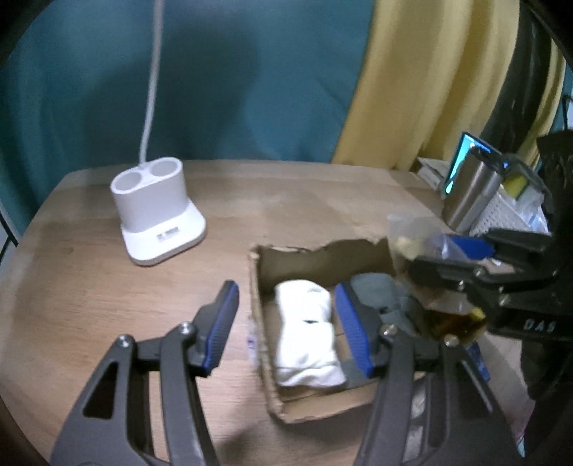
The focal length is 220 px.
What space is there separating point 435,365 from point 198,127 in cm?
41.3

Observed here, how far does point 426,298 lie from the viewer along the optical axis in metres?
0.12

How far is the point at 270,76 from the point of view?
0.921ft

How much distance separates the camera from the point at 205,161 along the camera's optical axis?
1.236 ft

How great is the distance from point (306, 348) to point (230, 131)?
349 mm

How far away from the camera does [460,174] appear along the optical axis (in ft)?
0.98

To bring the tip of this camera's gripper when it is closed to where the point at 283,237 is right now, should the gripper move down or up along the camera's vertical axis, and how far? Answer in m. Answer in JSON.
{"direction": "up", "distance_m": 0.028}

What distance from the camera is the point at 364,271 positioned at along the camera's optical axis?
211 mm

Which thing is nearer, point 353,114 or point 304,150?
point 353,114

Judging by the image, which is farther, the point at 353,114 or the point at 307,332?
the point at 353,114

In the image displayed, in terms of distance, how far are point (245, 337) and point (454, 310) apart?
16.6 centimetres

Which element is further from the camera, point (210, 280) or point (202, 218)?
point (202, 218)

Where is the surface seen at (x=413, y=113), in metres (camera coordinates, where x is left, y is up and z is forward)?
(-0.259, 0.240, 0.341)

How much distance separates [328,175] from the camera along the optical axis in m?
0.40

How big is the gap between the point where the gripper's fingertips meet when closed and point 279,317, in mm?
71

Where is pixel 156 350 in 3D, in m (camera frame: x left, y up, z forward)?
(0.050, -0.046, 0.066)

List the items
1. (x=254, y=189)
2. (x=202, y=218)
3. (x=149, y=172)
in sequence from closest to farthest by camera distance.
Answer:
(x=149, y=172) < (x=202, y=218) < (x=254, y=189)

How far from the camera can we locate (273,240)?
0.27 m

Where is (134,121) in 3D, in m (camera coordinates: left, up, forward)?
(0.262, 0.193, 0.279)

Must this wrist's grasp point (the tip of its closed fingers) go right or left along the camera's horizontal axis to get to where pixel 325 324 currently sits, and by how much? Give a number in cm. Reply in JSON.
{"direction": "right", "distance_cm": 3.2}

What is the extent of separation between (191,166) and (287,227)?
0.22 meters

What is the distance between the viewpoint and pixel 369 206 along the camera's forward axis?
34.8cm

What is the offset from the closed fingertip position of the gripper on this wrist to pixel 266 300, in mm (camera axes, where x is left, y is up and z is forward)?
(17, -29, 67)

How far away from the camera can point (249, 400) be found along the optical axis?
137mm

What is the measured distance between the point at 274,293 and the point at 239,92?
0.30 m

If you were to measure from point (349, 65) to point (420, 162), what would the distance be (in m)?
0.33

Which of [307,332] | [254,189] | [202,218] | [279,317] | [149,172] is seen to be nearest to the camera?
[307,332]
